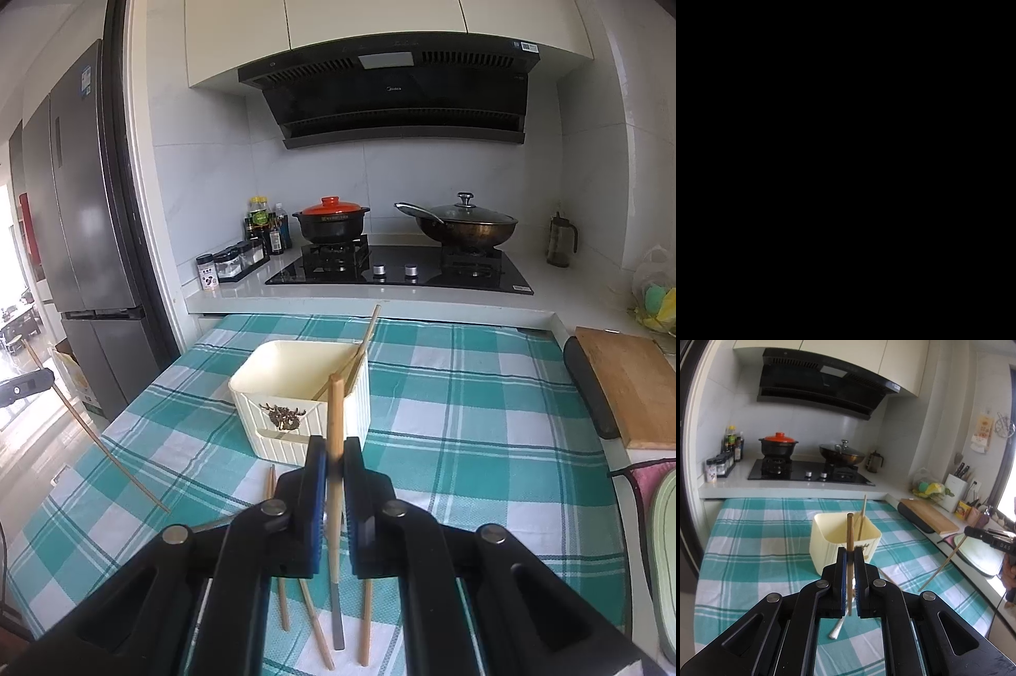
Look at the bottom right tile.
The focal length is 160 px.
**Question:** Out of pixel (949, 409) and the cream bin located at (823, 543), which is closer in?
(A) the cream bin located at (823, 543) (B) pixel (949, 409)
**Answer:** (A)

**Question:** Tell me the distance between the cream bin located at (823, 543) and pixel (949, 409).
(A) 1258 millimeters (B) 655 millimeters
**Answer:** (A)

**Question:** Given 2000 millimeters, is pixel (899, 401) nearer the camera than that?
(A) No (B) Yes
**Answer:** (B)

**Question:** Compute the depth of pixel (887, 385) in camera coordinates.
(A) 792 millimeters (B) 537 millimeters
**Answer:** (A)

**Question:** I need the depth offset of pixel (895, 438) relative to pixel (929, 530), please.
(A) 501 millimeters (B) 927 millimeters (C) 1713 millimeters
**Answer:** (A)

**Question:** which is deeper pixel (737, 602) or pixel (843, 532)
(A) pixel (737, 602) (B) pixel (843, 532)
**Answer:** (B)

